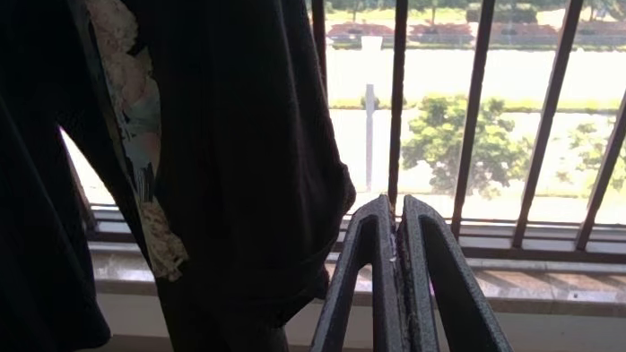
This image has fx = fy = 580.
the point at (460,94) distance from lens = 102.4 centimetres
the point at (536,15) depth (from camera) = 92.7 centimetres
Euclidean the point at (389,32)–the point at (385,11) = 3.5 centimetres
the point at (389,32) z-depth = 97.5 centimetres
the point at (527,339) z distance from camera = 123.4 centimetres
